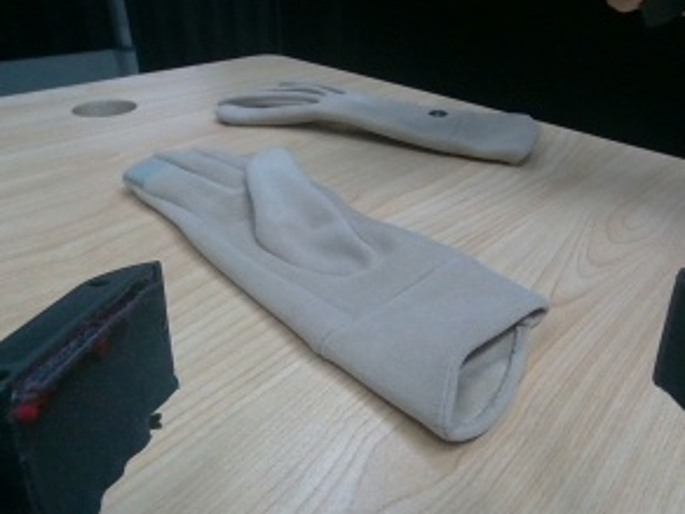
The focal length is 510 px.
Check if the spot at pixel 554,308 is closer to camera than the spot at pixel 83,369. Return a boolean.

False

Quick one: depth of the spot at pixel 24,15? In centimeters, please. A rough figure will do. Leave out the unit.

141

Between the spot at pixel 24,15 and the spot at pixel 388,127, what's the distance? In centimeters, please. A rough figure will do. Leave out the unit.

148

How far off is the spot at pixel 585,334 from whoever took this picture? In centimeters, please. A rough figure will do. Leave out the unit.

20

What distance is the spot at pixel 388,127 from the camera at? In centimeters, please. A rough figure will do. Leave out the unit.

37

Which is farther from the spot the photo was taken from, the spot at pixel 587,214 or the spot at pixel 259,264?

spot at pixel 587,214

